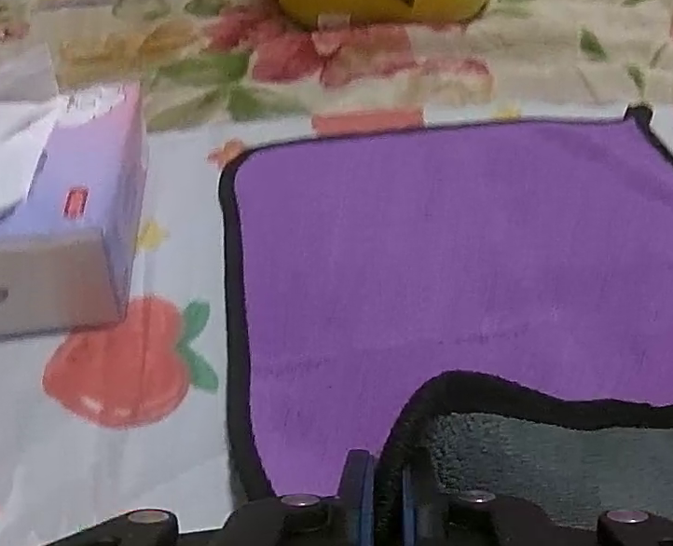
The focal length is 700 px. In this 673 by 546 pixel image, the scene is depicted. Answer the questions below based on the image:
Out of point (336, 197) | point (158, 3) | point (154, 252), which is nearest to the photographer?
point (154, 252)

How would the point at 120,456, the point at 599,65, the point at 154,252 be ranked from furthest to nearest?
the point at 599,65, the point at 154,252, the point at 120,456

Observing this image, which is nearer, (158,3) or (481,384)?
(481,384)

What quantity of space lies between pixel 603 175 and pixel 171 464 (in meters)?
0.301

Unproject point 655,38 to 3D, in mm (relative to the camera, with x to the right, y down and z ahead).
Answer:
(333, -254, 652)

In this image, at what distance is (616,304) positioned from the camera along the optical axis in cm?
31.4

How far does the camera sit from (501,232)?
35.9 centimetres

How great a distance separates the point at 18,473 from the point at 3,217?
0.112 metres

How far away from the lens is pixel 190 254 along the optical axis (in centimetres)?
35.5

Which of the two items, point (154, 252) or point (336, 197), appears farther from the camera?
point (336, 197)

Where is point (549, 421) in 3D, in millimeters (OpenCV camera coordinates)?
(55, 38, 170)

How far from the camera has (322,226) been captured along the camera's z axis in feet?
1.195

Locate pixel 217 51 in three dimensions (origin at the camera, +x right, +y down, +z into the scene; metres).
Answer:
(-0.116, -0.212, 0.639)

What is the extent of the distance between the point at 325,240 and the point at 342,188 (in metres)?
0.050

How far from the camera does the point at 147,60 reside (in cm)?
62.7

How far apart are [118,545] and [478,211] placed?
31.4 cm

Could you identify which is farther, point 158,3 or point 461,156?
point 158,3

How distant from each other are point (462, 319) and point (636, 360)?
0.081m

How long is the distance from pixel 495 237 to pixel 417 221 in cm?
4.2

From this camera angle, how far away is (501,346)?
29.5 cm

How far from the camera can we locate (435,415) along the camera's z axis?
0.153 m

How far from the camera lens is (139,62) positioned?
623mm

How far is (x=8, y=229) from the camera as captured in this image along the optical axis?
282mm
